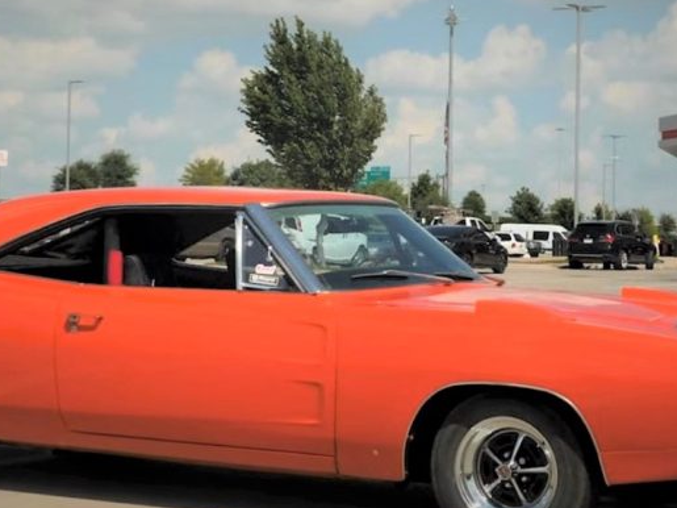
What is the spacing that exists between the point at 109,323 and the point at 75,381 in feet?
1.06

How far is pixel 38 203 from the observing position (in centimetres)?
732

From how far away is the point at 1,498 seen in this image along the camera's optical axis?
22.7 feet

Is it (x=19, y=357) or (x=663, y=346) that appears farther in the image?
(x=19, y=357)

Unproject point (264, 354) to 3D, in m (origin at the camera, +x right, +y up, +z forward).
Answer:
(-0.33, -0.45, 6.17)

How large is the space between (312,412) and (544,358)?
1.07m

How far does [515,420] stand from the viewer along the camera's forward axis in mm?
5737

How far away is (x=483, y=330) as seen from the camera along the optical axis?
19.0 ft

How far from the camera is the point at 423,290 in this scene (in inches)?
259

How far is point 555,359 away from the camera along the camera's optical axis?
5.62 meters

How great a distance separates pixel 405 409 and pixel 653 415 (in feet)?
3.41

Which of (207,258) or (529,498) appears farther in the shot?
(207,258)

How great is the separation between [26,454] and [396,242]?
110 inches

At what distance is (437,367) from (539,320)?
473mm

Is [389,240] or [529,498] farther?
[389,240]

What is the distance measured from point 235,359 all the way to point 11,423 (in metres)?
1.34

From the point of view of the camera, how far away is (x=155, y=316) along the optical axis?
651 cm

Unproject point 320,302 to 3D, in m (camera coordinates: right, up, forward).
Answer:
(-0.08, -0.22, 6.20)

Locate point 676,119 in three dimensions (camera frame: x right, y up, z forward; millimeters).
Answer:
(18721, 7469, 76457)

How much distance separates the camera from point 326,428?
237 inches

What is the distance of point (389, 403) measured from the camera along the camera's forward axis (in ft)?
19.4
